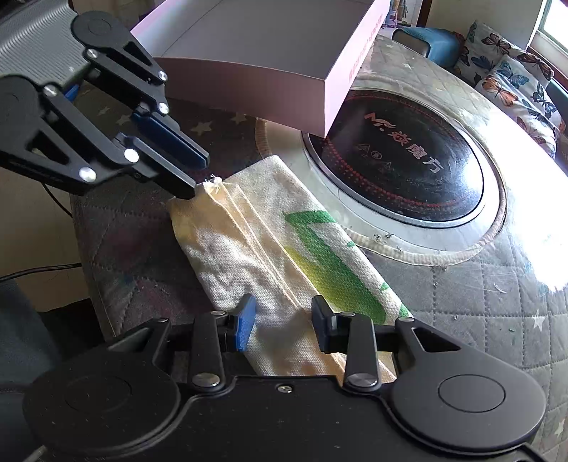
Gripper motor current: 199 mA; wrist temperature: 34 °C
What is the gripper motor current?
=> The gripper motor current is 199 mA.
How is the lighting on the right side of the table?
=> Bright, with strong glare
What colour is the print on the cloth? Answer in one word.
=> Green
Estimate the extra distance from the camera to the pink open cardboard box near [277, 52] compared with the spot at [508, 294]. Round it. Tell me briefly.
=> Roughly 5 inches farther from the camera.
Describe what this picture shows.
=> Black grippers are handling a light-coloured cloth with a green print on a quilted table covering, near an open pink box and a round black panel.
